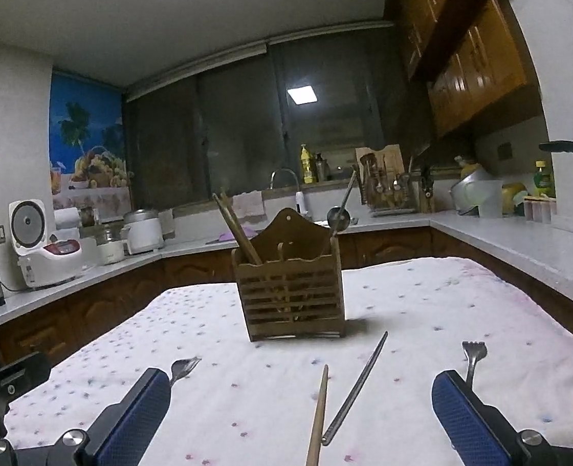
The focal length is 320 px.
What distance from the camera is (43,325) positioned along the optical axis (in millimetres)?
875

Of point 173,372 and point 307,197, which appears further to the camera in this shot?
point 307,197

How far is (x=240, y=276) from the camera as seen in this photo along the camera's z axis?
1.452 feet

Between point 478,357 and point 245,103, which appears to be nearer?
point 478,357

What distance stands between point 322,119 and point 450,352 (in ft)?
6.74

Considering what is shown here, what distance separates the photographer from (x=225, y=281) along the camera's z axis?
5.296 ft

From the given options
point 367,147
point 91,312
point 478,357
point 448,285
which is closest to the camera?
point 478,357

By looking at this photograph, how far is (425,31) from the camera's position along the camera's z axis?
4.054ft

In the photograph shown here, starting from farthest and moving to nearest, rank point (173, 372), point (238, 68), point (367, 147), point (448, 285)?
point (238, 68) → point (367, 147) → point (448, 285) → point (173, 372)

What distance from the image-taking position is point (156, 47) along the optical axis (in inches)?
75.09

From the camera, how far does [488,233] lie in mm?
762

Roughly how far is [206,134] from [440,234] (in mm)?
1880

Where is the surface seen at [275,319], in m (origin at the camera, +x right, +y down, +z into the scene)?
(-0.016, 0.123, 0.441)

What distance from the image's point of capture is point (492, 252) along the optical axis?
0.62 meters

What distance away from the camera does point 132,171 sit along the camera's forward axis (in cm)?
247.0

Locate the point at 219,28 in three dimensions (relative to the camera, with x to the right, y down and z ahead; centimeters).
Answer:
(-47.9, -148.1, 187.4)

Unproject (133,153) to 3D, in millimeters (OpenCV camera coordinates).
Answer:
(-1323, -729, 2458)

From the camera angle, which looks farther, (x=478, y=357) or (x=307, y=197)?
(x=307, y=197)

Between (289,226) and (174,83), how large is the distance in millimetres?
2465

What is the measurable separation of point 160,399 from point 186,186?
2.46m

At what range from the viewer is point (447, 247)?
108.7cm

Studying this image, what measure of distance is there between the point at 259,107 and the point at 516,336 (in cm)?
226.9

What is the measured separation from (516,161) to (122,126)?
113.55 inches
